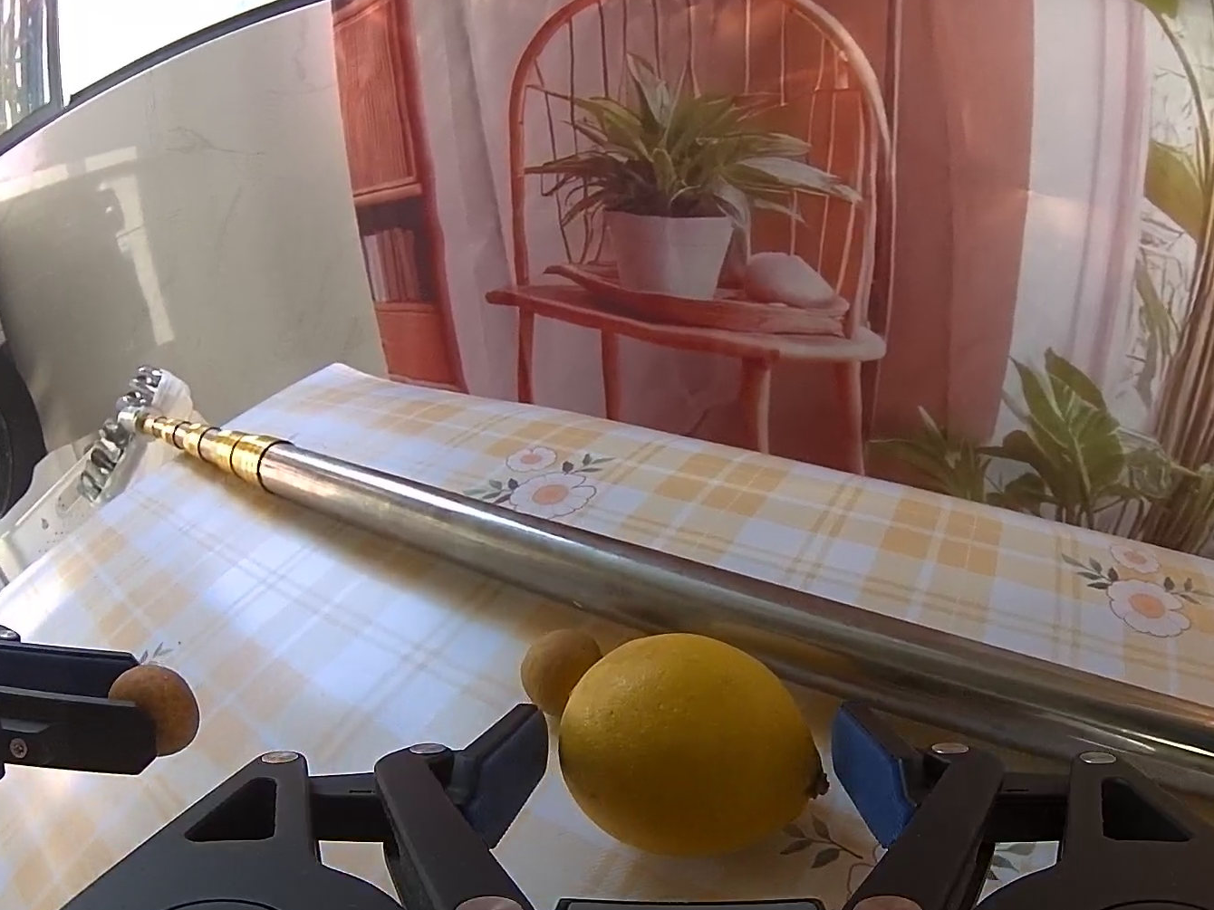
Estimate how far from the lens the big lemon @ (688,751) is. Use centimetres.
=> 13
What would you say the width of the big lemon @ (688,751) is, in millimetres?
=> 51
